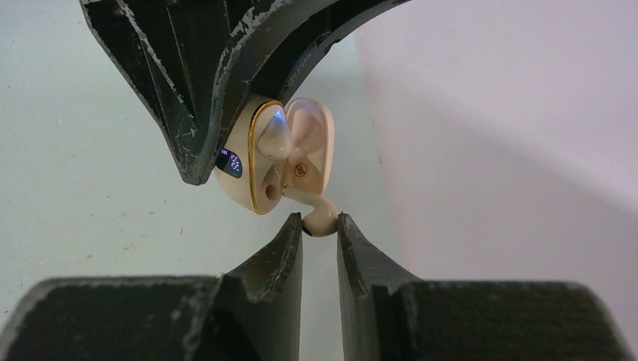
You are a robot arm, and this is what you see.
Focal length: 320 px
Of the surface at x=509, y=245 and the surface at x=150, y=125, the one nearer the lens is the surface at x=150, y=125.
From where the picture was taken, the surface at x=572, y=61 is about 49cm away.
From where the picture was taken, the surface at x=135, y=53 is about 12cm away.
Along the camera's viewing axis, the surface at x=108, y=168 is 29cm out.
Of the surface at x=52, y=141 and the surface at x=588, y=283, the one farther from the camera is the surface at x=588, y=283.
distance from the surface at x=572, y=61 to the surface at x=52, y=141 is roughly 66cm
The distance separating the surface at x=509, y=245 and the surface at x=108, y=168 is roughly 65cm.
